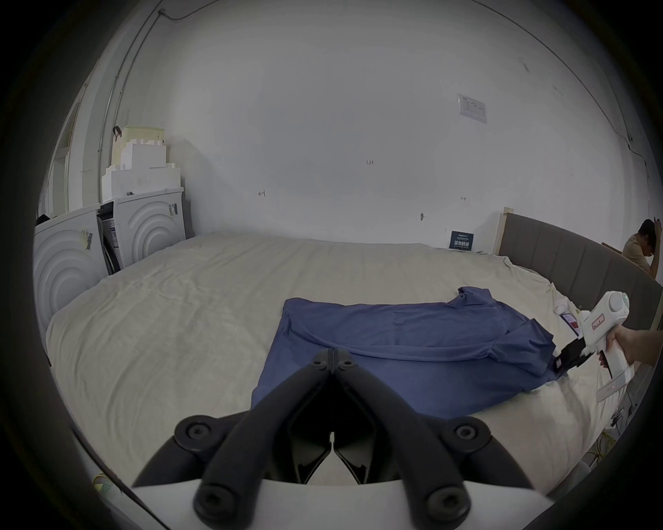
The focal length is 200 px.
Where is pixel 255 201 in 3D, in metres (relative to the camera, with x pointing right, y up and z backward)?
(-0.483, 0.406, -1.132)

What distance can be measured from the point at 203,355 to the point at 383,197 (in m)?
1.085

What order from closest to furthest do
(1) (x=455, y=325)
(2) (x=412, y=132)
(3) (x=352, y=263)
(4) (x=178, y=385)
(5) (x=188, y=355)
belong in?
(4) (x=178, y=385) → (5) (x=188, y=355) → (1) (x=455, y=325) → (3) (x=352, y=263) → (2) (x=412, y=132)

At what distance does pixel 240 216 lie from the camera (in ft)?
3.854

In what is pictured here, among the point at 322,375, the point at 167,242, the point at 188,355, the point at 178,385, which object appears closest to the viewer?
the point at 322,375

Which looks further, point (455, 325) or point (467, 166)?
point (467, 166)

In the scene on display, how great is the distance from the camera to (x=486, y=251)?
1078 millimetres

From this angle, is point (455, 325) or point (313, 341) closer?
point (313, 341)

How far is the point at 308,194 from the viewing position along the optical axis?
1090 millimetres

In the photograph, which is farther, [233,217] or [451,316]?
[233,217]

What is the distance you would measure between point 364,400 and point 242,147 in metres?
1.369

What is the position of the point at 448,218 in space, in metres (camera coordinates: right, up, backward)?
(0.712, 0.288, -1.047)

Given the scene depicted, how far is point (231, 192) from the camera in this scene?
1.123 meters

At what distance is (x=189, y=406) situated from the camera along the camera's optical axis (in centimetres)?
18.8

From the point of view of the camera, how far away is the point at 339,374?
3.21 inches

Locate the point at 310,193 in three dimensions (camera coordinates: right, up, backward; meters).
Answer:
(-0.127, 0.424, -1.086)

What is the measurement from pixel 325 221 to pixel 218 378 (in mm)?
1003

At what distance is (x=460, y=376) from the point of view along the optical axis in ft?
0.867

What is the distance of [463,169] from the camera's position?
0.923 m

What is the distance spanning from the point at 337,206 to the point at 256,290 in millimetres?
754

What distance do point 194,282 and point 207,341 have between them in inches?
11.61

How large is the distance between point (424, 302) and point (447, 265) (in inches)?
15.50

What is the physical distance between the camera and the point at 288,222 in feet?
3.805
